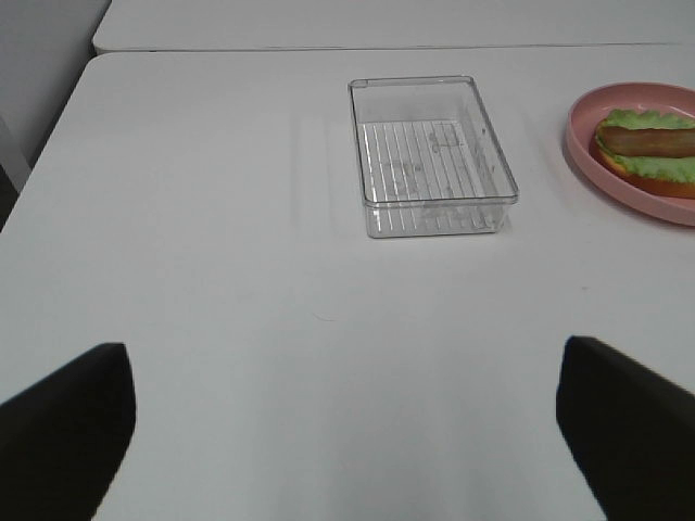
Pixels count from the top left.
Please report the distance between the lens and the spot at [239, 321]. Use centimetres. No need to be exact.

42

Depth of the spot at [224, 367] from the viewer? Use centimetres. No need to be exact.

39

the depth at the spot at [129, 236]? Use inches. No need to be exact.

19

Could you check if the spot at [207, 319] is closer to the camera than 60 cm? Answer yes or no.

yes

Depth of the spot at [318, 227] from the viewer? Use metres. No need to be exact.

0.49

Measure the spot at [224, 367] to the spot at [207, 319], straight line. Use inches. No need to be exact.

2

